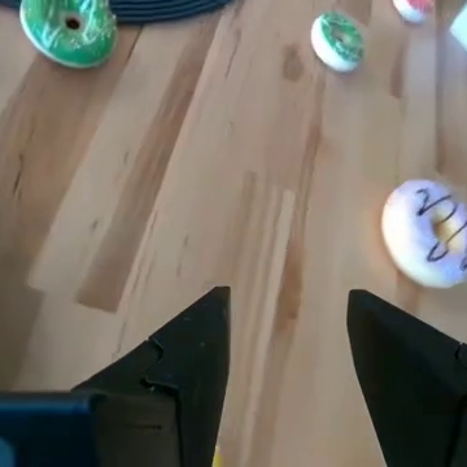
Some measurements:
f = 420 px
Q1. Suppose the frame were flipped horizontally; would the pale green donut at (70, 30) then be leftward of the white iced donut at (431, 235)?
A. yes B. no
A1. B.

Q2. Suppose the picture were reflected as in a mirror. Where would the gripper sit relative to the white iced donut at (431, 235), right or left?
A. right B. left
A2. A.

Q3. If the gripper swept sideways toward the pale green donut at (70, 30), which of its sides, right or left, would the gripper reach last, as seen from the camera?
A. left B. right
A3. A.

